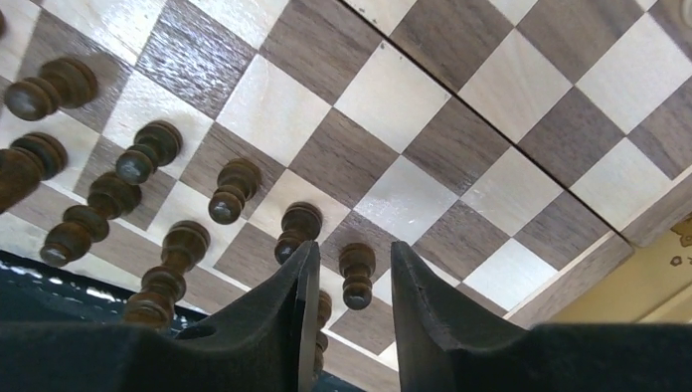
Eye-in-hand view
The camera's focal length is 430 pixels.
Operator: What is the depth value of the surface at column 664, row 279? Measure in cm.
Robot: Approx. 17.5 cm
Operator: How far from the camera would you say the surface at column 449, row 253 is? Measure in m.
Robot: Approx. 0.182 m
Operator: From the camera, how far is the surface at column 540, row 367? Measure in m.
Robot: Approx. 0.035 m
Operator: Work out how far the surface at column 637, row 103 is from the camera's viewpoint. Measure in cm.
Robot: Approx. 15.0 cm
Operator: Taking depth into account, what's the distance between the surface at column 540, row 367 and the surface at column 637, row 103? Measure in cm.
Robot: Approx. 15.2 cm
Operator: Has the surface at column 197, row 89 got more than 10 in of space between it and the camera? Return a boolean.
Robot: False
